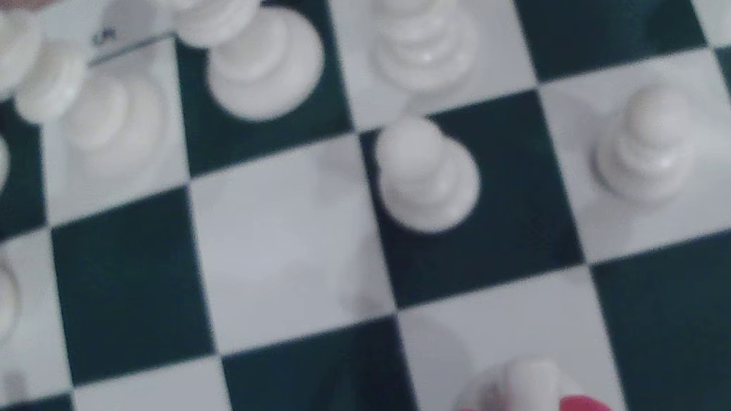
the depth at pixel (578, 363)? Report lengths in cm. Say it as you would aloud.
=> fifteen centimetres
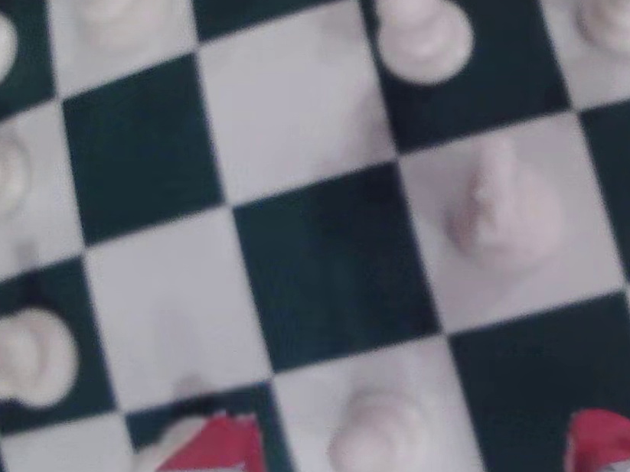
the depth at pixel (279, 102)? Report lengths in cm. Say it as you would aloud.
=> twenty centimetres
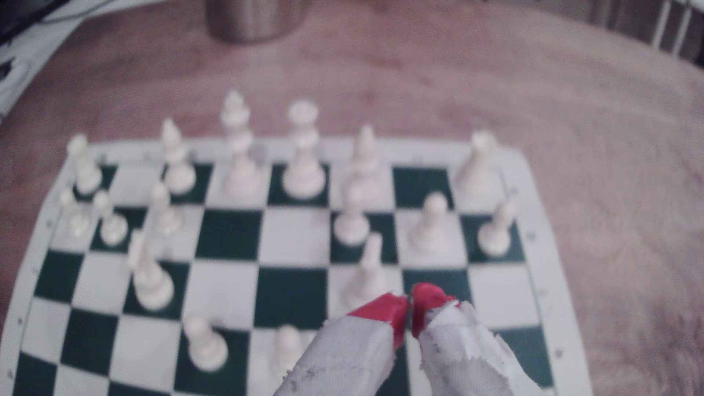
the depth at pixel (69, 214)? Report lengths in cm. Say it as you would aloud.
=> twenty-one centimetres
